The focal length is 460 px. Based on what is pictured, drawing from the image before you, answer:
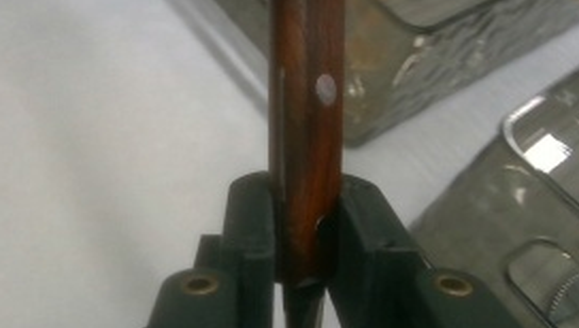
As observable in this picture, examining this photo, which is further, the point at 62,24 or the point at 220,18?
the point at 220,18

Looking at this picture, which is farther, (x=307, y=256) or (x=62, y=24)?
(x=62, y=24)

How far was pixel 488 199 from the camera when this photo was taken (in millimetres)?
164

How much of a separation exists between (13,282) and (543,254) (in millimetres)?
187

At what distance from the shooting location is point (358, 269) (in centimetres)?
7.5

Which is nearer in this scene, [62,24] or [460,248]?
[460,248]

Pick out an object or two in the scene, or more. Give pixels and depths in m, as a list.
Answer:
- wooden-handled knife [305,105]: 0.079 m

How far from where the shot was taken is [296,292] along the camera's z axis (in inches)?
3.34

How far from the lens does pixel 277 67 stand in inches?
3.15

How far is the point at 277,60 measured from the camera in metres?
0.080

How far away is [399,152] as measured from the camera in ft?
0.786

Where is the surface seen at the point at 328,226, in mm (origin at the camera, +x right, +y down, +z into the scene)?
(7, 11, 84)

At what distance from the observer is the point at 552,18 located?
275 millimetres

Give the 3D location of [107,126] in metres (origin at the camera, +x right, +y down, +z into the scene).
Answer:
(-0.084, -0.017, 0.209)

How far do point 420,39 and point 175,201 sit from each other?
0.117m

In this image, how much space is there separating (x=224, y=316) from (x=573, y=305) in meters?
0.144

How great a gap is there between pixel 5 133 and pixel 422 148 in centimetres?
20.0

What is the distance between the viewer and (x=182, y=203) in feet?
0.646
